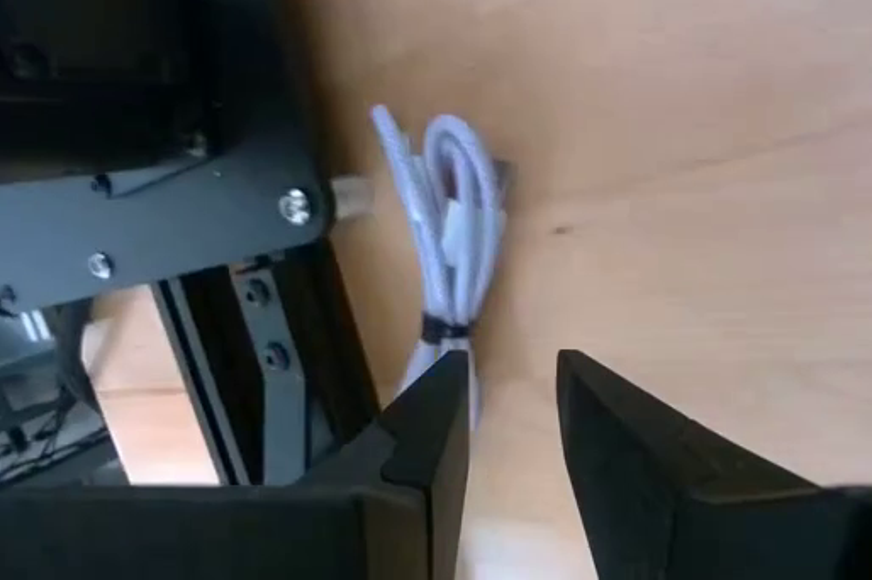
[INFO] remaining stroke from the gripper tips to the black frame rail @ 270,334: 5.8 centimetres
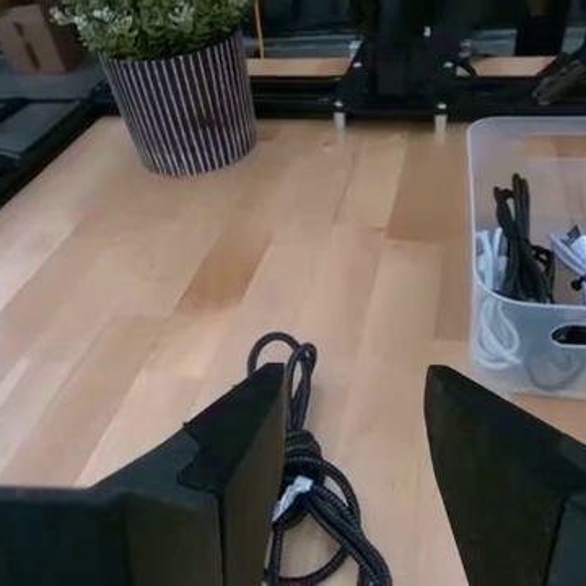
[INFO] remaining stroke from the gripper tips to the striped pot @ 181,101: 41.8 centimetres
